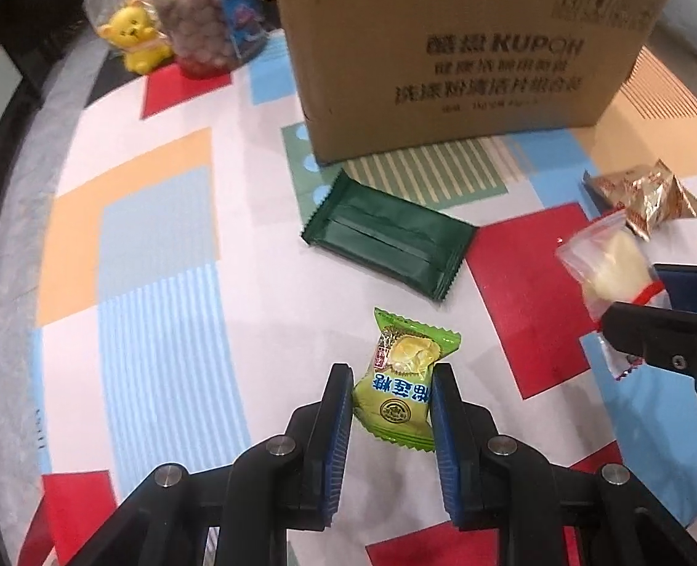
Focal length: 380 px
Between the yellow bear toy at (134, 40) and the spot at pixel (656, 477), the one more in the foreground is the spot at pixel (656, 477).
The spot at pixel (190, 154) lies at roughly 27.0 cm from the camera.
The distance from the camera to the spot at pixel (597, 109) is 22.5 cm.
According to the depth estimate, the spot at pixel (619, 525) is 4.6 cm from the camera.
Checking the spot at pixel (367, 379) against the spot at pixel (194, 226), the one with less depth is the spot at pixel (367, 379).
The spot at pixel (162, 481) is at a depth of 6.7 cm.
